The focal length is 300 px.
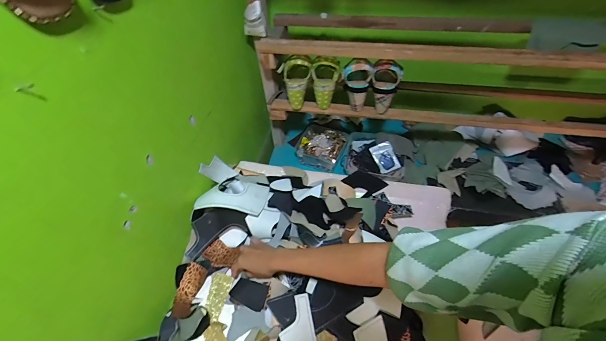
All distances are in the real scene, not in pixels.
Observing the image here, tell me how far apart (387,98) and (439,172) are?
0.352 meters

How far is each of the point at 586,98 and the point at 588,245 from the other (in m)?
0.954

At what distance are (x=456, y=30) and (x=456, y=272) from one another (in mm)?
731

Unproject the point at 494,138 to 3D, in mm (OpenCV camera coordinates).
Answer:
(666, -111, 1031)

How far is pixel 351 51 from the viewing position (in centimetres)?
74.5

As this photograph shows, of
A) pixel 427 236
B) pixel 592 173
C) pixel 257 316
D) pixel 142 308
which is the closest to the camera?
pixel 427 236

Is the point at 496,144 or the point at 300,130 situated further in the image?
the point at 300,130

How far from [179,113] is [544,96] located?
40.18 inches

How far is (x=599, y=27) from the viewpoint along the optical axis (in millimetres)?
708

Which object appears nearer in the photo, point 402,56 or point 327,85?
point 402,56

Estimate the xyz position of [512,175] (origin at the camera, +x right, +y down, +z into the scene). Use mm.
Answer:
(677, 16, 963)

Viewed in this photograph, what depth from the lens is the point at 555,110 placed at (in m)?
1.033

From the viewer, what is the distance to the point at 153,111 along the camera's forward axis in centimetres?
52.1

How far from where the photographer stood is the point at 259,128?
42.53 inches

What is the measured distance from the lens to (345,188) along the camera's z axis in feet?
2.516

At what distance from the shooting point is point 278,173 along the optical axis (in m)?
0.876

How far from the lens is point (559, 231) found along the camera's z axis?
22.3 centimetres

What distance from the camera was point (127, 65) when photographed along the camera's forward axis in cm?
45.4

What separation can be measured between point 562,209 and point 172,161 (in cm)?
106.2

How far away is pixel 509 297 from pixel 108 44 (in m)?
0.554

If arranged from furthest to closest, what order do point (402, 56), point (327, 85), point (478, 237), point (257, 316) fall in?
point (327, 85)
point (402, 56)
point (257, 316)
point (478, 237)

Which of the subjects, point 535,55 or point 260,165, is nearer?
point 535,55

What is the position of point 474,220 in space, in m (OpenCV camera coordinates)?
(0.513, 0.149, 0.892)
